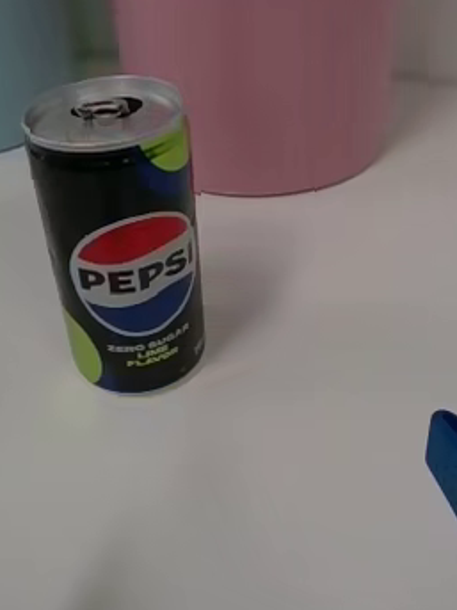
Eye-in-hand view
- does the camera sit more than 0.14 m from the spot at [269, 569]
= yes
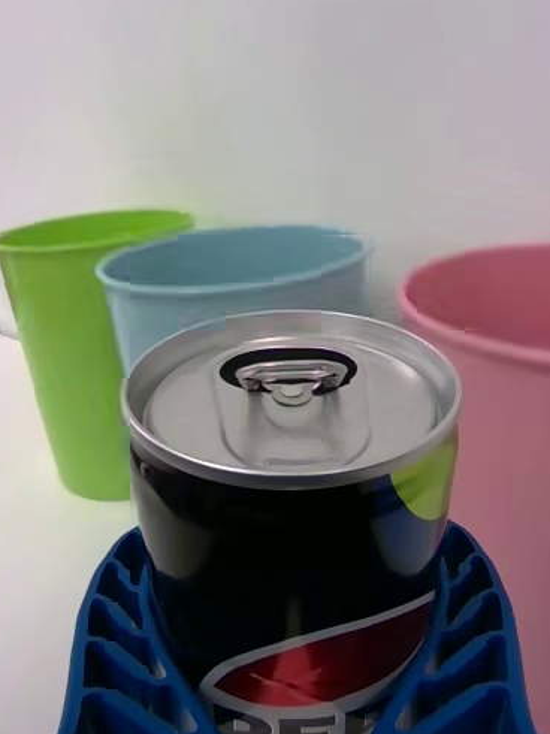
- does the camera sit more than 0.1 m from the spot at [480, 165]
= yes
